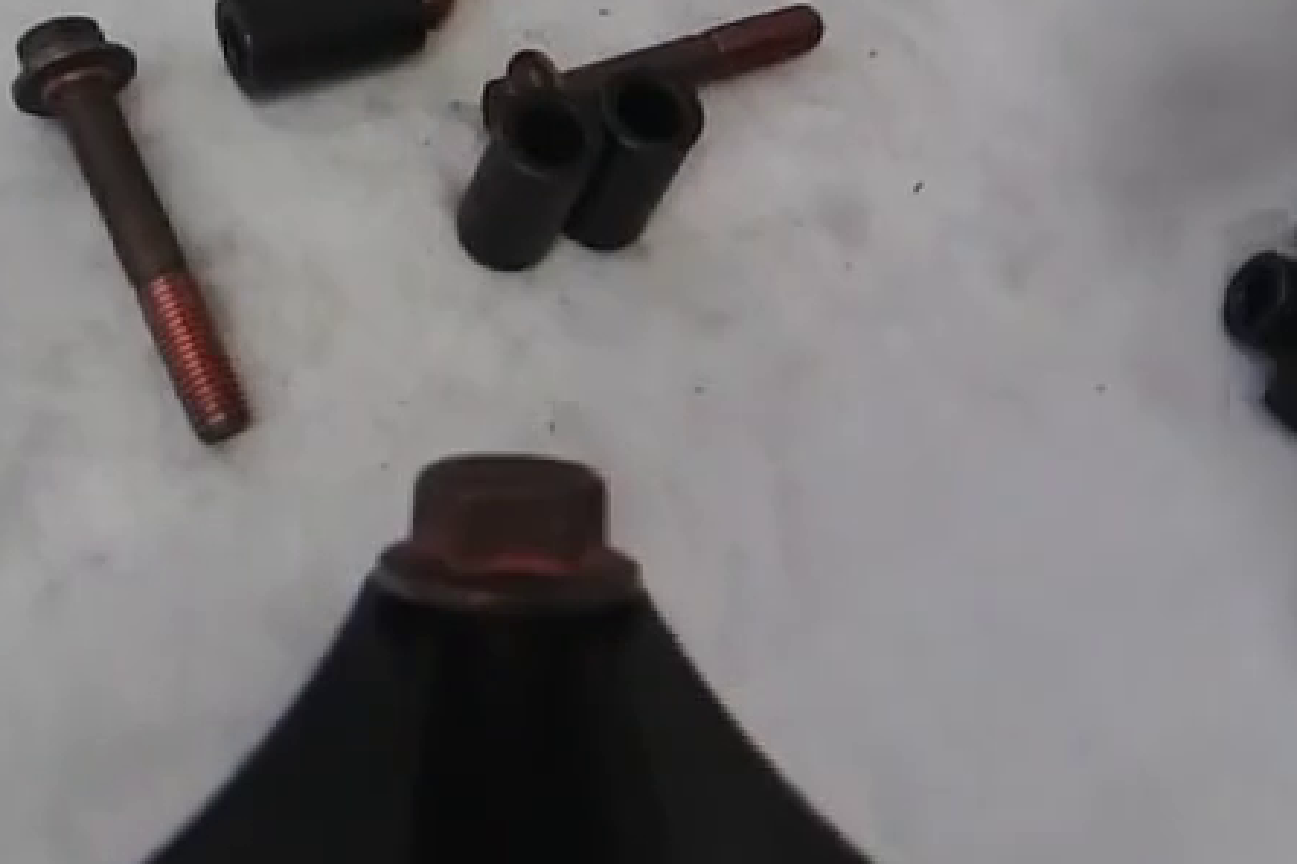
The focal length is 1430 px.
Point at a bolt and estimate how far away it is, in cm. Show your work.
Position in the image: (74, 71)
Edge pixels: (45, 25), (235, 372)
Span in the image = √((235 − 45)² + (372 − 25)²) = 396 px
Physical span ≈ 6.5 cm
Distance from the camera = focal length × physical span ÷ span in the image = 1430 × 6.5 ÷ 396 = 23.5 cm
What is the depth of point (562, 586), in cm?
10.3
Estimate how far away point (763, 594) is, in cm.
23.3
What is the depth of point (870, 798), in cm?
22.2
